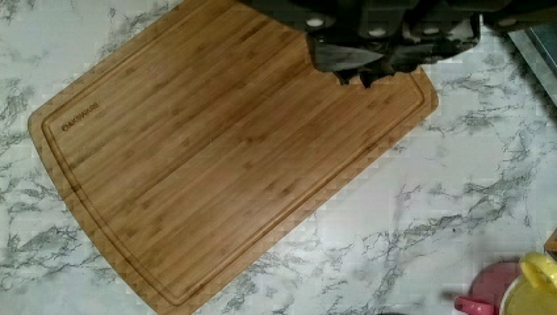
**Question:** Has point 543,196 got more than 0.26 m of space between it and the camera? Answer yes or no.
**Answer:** Yes.

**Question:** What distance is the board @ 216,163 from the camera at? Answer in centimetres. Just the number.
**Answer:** 46.3

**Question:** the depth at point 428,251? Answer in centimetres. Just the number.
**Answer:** 46.9

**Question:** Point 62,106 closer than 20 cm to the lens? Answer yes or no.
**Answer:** No.

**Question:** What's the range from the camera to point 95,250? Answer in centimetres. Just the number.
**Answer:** 45.2

